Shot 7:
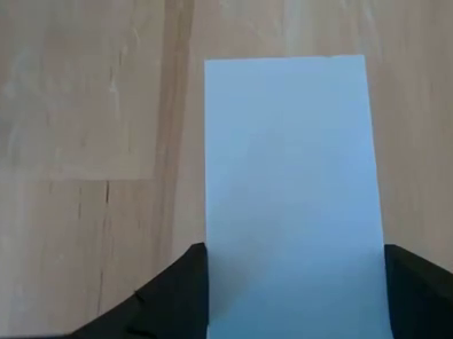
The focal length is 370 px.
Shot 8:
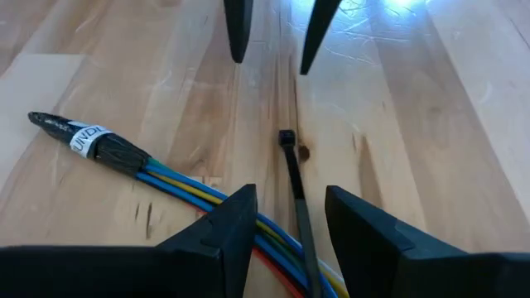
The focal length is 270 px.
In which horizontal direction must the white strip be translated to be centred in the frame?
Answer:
Right
